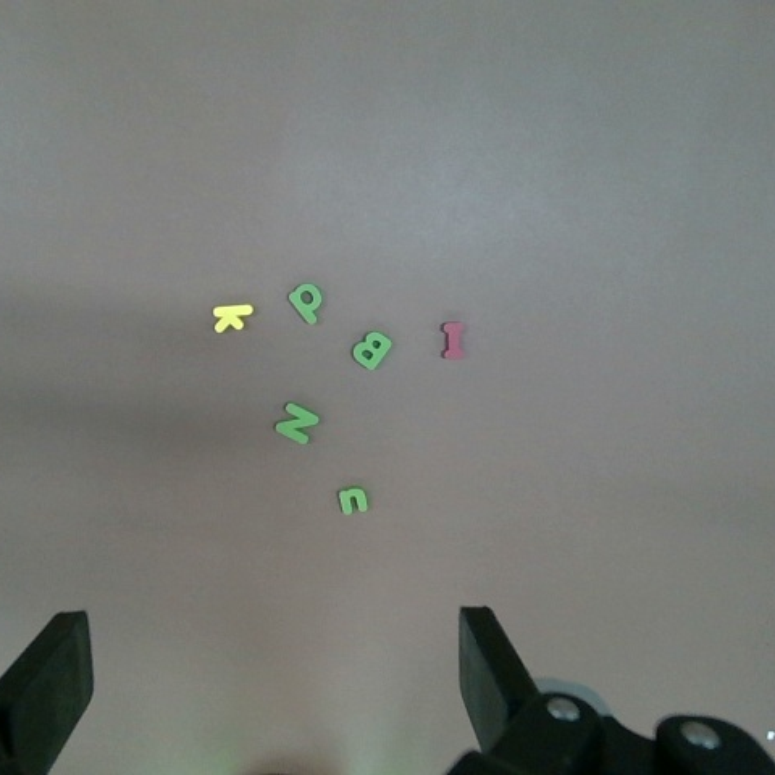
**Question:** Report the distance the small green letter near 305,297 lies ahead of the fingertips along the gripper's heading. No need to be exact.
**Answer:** 39 cm or so.

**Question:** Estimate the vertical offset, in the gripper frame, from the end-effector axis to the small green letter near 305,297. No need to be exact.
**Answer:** It's 9 cm up.

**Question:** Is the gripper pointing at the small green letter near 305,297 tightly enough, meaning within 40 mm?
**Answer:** no

